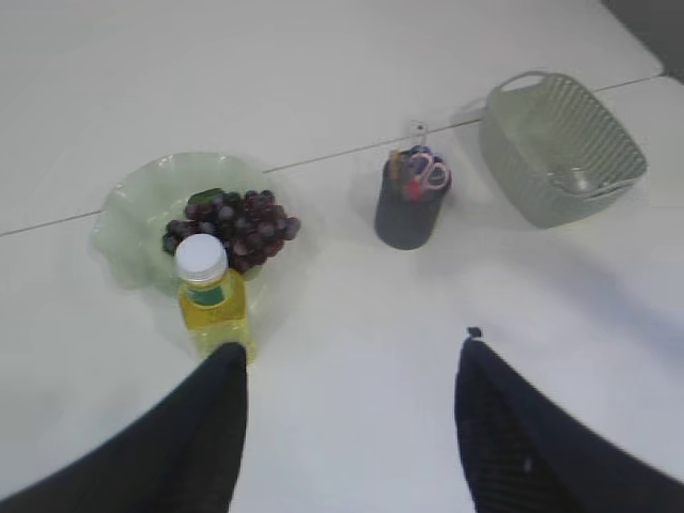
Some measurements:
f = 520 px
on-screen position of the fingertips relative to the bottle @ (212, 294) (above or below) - below
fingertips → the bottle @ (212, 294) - 36cm
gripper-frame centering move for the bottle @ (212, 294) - 12cm to the left, then 13cm down
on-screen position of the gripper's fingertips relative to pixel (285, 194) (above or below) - below
